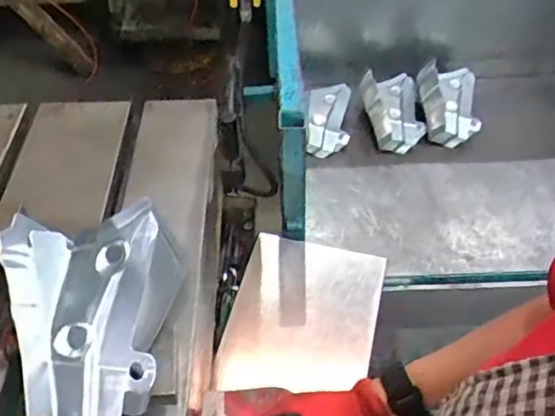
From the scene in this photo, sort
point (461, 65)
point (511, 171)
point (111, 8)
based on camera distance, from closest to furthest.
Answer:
point (511, 171)
point (461, 65)
point (111, 8)

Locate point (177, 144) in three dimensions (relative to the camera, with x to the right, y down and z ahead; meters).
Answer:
(-0.161, -0.101, 0.920)

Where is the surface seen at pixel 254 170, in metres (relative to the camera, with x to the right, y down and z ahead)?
(-0.042, -0.070, 1.062)

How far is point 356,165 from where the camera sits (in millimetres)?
1344

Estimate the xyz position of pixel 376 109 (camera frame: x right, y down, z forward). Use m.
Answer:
(0.238, -0.237, 1.373)

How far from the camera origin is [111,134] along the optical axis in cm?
87.5

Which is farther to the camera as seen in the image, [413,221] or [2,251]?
[413,221]

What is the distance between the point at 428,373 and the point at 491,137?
99.0 cm

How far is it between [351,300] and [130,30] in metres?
2.180

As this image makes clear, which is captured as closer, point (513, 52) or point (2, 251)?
point (2, 251)

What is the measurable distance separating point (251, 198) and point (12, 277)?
1.984 ft

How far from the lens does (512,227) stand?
1.183m

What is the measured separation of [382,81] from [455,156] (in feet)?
0.847

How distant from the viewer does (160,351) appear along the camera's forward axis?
61.1cm

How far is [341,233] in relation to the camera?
3.956 ft

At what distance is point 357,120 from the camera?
1.382 m

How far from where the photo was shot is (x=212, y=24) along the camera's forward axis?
8.835ft

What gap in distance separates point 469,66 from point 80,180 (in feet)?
3.311

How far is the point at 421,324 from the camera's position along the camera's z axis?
128.4 centimetres

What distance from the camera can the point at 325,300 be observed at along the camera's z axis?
905 millimetres

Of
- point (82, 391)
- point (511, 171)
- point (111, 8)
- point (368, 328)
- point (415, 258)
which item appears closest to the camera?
point (82, 391)

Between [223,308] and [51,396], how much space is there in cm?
46.9

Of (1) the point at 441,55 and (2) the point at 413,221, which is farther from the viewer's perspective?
(1) the point at 441,55
